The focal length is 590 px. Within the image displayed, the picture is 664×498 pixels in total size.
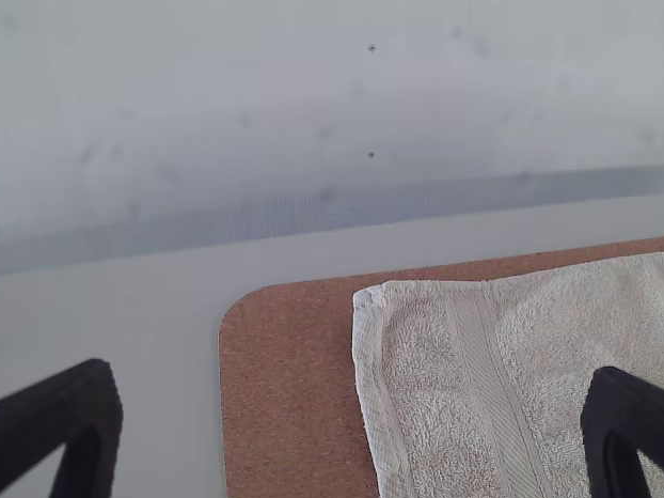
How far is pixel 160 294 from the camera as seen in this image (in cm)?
38.2

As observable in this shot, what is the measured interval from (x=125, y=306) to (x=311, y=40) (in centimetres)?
35.8

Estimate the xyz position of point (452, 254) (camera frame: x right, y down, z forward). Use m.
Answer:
(0.082, 0.004, 0.397)

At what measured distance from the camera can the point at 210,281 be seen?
389 mm

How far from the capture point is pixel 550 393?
313mm

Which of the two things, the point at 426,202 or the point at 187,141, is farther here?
the point at 426,202

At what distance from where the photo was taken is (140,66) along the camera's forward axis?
0.58 metres

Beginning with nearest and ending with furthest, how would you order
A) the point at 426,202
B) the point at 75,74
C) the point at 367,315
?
1. the point at 367,315
2. the point at 75,74
3. the point at 426,202

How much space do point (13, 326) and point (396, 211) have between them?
0.53m

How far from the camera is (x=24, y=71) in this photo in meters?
0.56

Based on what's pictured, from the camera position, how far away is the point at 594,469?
0.290ft

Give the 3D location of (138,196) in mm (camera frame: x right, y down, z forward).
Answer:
(-247, -68, 711)

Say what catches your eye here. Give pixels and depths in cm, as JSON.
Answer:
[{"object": "towel", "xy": [446, 388], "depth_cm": 32.1}]

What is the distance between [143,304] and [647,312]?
1.126ft

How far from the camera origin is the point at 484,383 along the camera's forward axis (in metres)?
0.32

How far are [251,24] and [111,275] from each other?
12.39 inches

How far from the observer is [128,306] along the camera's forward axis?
37.6cm

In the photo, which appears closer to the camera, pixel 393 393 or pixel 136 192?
pixel 393 393
